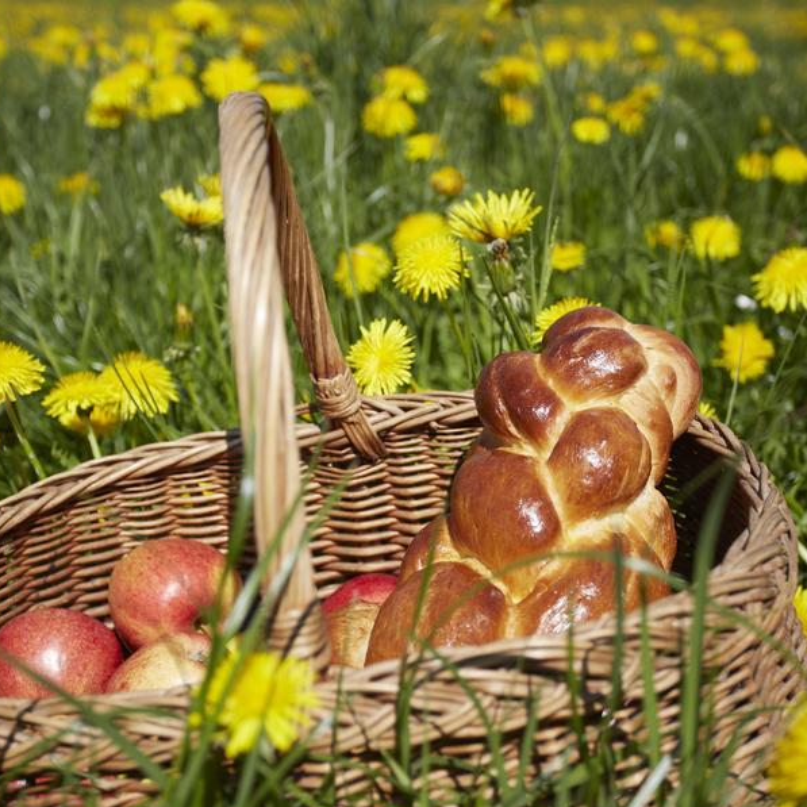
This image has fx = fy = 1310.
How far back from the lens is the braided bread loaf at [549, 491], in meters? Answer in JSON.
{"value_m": 0.612}
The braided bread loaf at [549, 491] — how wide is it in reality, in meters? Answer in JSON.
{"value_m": 0.111}
